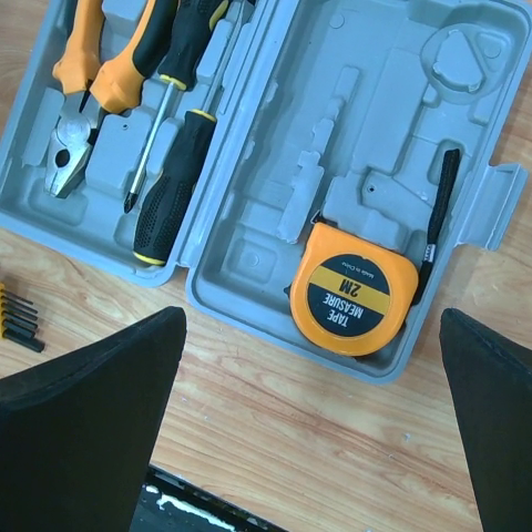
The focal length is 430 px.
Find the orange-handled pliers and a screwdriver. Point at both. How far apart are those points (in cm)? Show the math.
Orange-handled pliers: pixel (114, 83), depth ≈ 22.7 cm
Screwdriver: pixel (197, 17), depth ≈ 22.3 cm
Gap across the image ≈ 5.6 cm
Depth gap = 22.7 − 22.3 = 0.4 cm
Distance = √(gap across the image² + depth gap²) = √(5.6² + 0.4²) = 5.6 cm
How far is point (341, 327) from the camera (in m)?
0.211
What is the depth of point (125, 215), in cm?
24.1
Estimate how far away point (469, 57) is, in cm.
21.9
